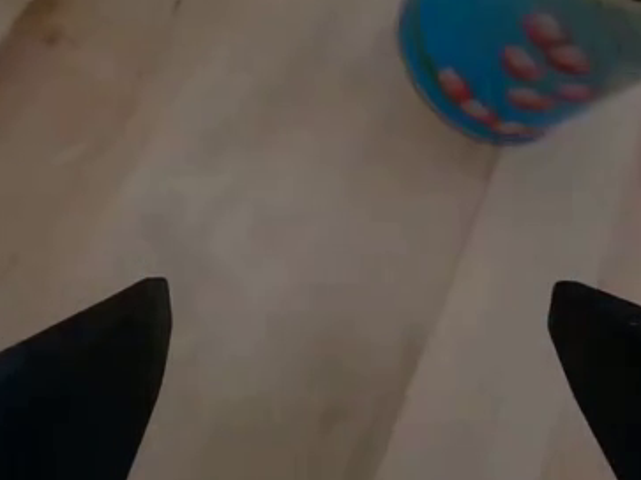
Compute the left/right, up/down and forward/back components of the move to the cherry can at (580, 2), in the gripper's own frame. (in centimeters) Go 4.4 centimetres to the right, 5.6 centimetres up and 3.0 centimetres forward.
